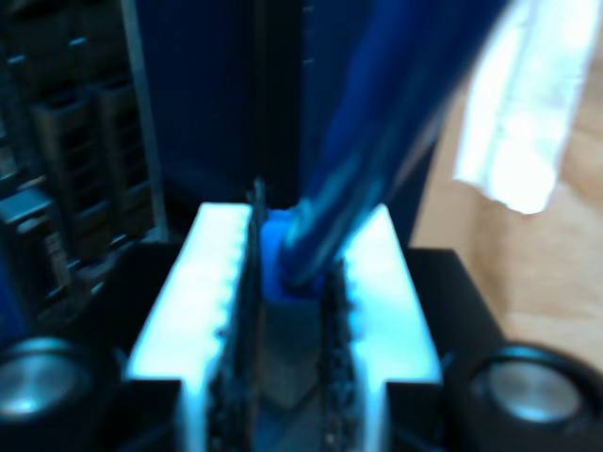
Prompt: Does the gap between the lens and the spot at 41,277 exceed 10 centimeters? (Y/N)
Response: Y

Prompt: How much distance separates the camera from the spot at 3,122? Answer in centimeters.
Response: The spot at 3,122 sits about 23.7 centimeters away.

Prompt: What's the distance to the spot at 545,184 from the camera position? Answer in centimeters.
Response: That's 27.7 centimeters.

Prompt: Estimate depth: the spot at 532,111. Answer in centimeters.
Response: That's 26.6 centimeters.

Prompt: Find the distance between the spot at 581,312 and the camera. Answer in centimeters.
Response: The depth is 29.0 centimeters.

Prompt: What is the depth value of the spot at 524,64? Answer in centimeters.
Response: 25.9 centimeters.

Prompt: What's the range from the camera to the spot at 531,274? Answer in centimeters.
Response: About 29.8 centimeters from the camera.

